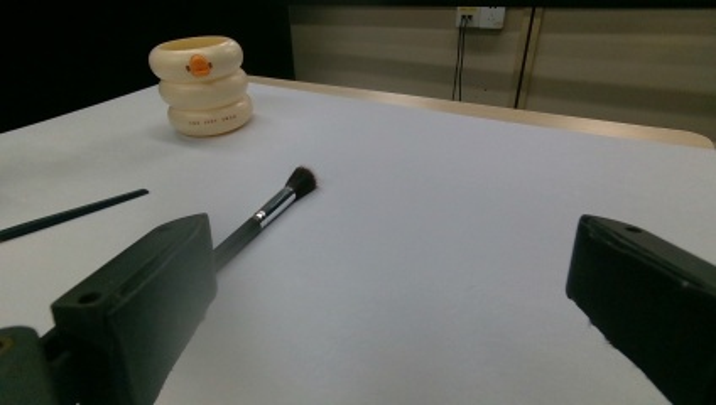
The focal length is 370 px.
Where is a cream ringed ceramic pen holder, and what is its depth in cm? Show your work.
Position in the image: (195, 63)
Edges: (161, 93), (246, 77)
Span in pixels = √((246 - 161)² + (93 - 77)²) = 86 px
Actual span ≈ 9.5 cm
Distance from the camera = focal length · actual span / span in pixels = 370 · 9.5 / 86 = 40.9 cm
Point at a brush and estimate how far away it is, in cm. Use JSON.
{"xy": [299, 186], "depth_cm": 31.2}
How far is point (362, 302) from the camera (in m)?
0.217
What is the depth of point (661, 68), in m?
1.226
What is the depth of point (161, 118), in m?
0.500
